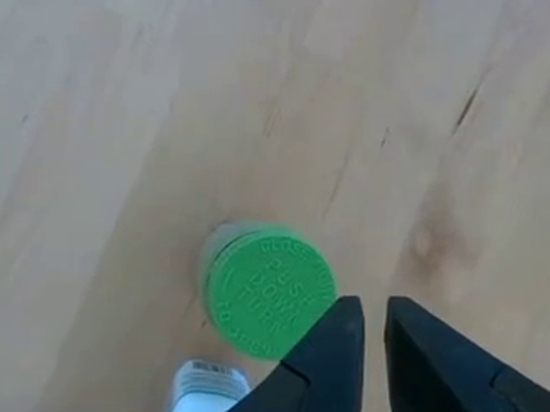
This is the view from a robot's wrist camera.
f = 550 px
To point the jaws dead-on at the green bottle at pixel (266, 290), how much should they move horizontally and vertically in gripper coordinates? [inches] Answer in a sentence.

In gripper coordinates, pointing the fingers straight at the green bottle at pixel (266, 290) calls for a shift of 1.1 inches to the left and 1.0 inches down.

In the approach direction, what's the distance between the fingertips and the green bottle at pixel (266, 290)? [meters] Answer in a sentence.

Along where the gripper points, the separation between its tips and the green bottle at pixel (266, 290) is 0.073 meters.

